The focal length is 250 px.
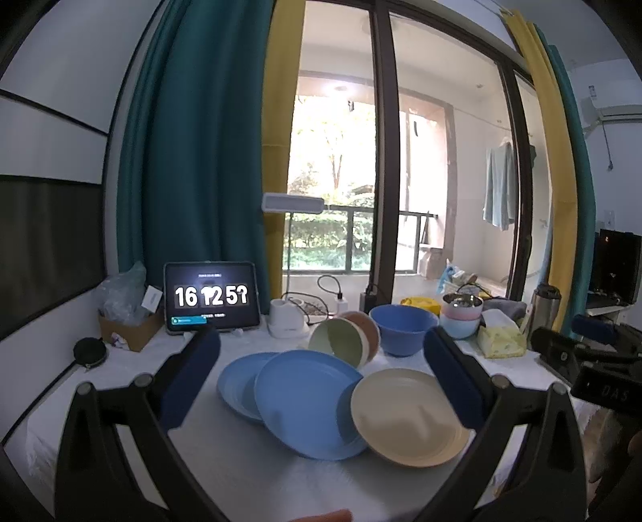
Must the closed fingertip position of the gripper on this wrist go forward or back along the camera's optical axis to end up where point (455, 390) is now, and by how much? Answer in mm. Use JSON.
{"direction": "back", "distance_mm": 55}

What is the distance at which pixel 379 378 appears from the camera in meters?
0.355

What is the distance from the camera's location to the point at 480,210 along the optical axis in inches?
90.91

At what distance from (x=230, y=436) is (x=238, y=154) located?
59.7cm

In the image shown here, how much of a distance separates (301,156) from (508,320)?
1987 millimetres

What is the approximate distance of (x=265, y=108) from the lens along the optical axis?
550 millimetres

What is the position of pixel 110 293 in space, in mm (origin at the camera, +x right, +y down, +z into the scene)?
(-447, 72, 382)

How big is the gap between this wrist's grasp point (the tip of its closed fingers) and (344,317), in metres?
0.387

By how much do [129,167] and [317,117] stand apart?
187.5 centimetres

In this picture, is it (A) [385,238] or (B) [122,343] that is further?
(A) [385,238]

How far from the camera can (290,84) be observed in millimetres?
549

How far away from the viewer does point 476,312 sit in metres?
0.515

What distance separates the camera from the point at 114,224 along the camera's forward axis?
489 mm

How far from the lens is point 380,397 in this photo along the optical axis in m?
0.330

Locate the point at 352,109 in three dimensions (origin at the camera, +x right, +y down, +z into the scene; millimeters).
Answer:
(307, -1398, 1981)

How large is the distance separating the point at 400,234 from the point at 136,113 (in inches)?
95.75

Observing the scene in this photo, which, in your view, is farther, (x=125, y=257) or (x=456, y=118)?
(x=456, y=118)

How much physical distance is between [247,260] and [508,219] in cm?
190.6

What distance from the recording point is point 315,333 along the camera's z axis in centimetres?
47.3

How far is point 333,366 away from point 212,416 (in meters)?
0.218

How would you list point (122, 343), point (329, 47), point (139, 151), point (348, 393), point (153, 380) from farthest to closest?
1. point (329, 47)
2. point (139, 151)
3. point (122, 343)
4. point (348, 393)
5. point (153, 380)

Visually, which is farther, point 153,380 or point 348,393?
point 348,393

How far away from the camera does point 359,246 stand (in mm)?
2351

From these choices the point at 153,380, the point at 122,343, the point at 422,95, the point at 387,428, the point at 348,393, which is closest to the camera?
the point at 153,380

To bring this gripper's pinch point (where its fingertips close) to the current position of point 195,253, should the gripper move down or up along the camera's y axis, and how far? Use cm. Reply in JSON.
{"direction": "up", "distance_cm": 5.1}

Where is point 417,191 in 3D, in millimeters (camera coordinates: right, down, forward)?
(1051, -726, 2403)

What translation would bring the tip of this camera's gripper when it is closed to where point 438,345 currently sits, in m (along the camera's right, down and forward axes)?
(0.053, 0.003, -0.036)
